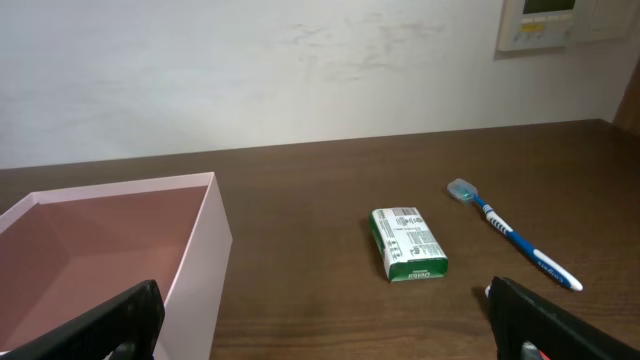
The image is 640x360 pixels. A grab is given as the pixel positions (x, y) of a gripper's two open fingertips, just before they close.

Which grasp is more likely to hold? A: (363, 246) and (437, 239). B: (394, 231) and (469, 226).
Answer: A

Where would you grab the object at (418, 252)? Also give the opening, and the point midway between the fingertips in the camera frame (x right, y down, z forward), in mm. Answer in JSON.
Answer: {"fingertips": [[363, 254], [441, 243]], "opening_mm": 85, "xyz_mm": [91, 74, 343]}

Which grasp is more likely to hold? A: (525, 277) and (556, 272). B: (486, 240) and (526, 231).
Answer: B

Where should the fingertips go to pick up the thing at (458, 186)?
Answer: [[482, 232], [516, 226]]

